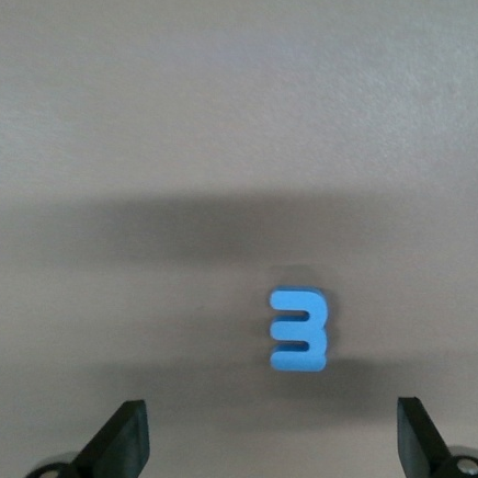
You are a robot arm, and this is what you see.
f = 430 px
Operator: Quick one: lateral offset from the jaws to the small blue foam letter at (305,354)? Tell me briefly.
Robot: Around 1.3 centimetres right.
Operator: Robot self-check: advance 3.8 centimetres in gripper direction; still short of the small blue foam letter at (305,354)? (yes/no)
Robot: No.
